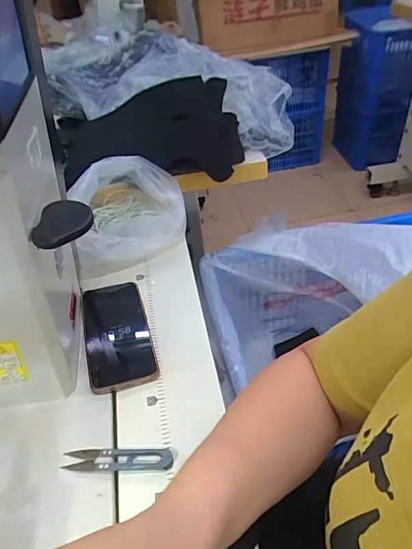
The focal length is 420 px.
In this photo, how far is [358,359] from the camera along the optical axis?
308 mm

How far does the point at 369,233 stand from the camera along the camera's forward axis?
2.626 feet

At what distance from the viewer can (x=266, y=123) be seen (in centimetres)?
76.2

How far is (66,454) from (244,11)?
1.903 m

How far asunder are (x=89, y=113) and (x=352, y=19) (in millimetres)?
1605

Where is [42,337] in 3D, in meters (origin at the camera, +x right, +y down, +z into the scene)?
(-0.149, 0.057, 0.382)

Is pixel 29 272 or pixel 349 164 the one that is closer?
pixel 29 272

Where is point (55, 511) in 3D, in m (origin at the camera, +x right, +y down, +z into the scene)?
(-0.133, 0.209, 0.371)

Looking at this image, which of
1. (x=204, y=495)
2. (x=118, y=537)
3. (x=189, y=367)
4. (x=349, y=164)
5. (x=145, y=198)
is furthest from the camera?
(x=349, y=164)

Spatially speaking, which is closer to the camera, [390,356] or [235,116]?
[390,356]

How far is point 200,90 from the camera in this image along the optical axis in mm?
758

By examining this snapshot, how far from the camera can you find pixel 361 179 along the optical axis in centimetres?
210.4

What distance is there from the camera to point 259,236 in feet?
2.913

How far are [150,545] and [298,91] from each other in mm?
2096

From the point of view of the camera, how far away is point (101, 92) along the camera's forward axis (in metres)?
0.845

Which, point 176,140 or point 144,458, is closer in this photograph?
point 144,458

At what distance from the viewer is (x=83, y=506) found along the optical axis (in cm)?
37.3

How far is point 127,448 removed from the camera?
16.19 inches

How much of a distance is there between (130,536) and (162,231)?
466 millimetres

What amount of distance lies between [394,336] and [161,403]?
256 millimetres

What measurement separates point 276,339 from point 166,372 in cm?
61.6

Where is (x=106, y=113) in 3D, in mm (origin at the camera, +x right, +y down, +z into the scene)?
(-191, -307, 802)

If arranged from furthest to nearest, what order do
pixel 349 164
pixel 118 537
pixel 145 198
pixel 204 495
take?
pixel 349 164 → pixel 145 198 → pixel 204 495 → pixel 118 537
